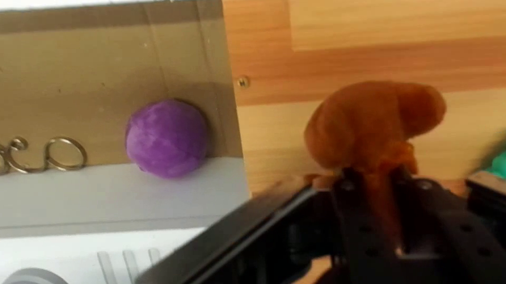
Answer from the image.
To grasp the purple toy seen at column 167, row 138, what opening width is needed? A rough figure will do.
7cm

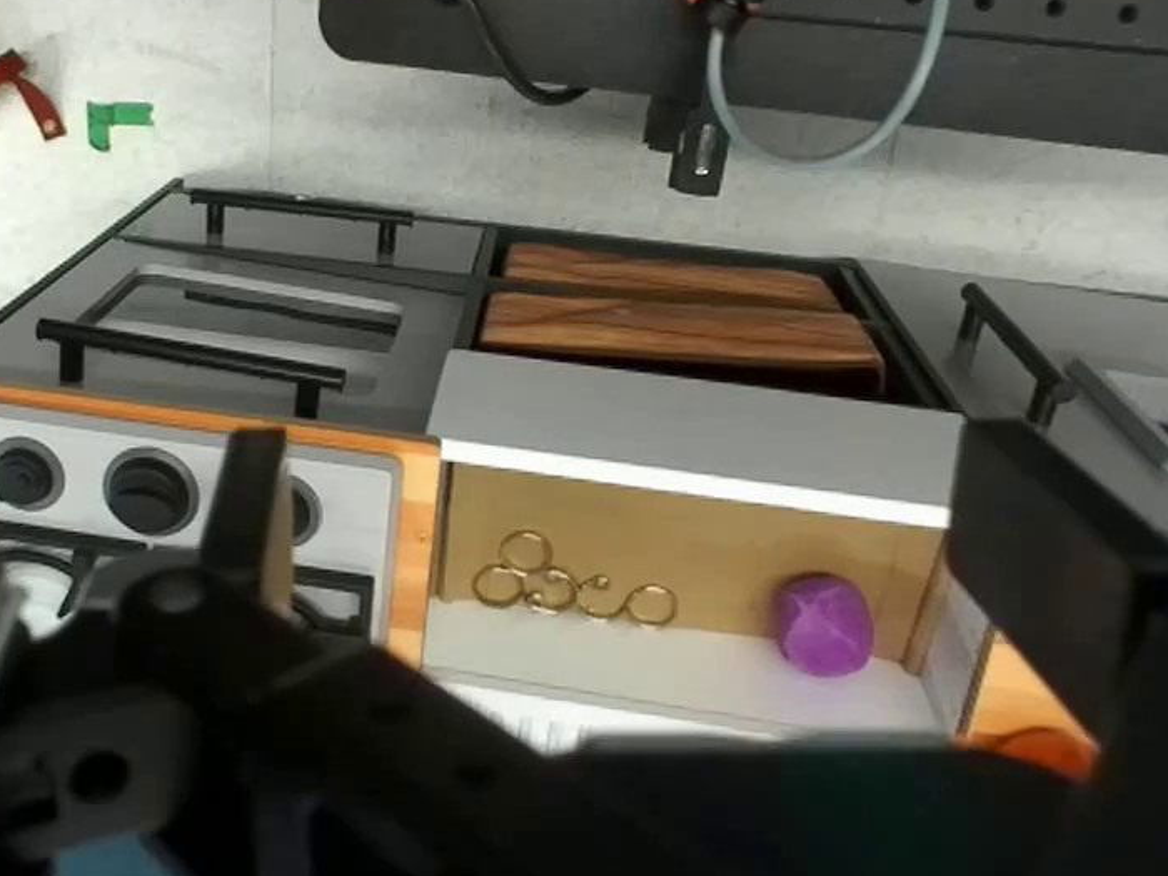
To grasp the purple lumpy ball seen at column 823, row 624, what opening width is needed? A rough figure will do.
6cm

